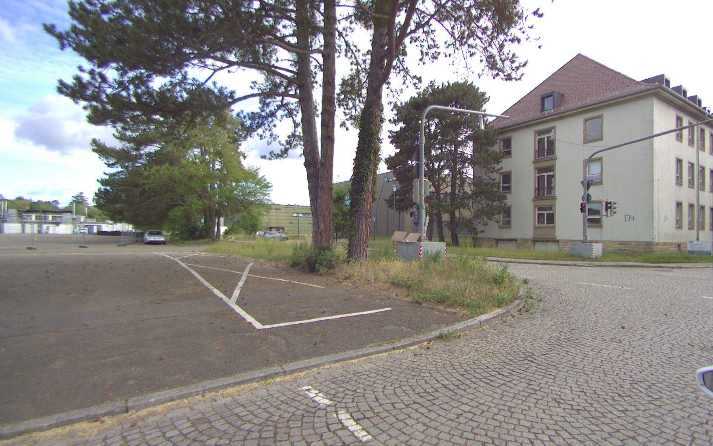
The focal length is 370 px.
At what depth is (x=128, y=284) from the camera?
846cm

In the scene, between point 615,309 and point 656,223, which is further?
point 656,223

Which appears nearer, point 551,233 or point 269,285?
point 269,285

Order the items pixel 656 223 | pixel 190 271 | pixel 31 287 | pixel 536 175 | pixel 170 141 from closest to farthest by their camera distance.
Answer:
pixel 31 287
pixel 190 271
pixel 170 141
pixel 656 223
pixel 536 175

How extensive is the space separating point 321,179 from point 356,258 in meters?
2.84

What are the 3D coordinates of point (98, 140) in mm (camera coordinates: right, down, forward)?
(-28574, -8979, 40028)

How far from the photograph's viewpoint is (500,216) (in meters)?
38.5

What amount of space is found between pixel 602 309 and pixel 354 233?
7.20m

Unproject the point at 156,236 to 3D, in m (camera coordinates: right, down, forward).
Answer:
(-20.37, 1.08, 36.68)

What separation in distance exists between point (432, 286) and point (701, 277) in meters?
11.6

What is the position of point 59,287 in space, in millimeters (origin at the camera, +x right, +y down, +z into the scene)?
(-6474, 1290, 7907)

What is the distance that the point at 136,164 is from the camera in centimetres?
4205

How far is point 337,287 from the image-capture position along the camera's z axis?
873 cm

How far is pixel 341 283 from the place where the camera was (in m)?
9.24

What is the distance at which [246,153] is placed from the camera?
44124 mm

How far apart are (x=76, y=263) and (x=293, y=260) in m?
6.76

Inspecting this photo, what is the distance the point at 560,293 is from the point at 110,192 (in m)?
44.1

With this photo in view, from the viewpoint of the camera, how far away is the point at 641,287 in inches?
405

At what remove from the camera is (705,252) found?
24415 millimetres

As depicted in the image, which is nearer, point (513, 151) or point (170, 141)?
point (170, 141)

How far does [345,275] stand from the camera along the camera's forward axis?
10258 mm

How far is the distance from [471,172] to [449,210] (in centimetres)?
1012

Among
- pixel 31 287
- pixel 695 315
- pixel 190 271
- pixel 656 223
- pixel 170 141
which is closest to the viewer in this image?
pixel 695 315
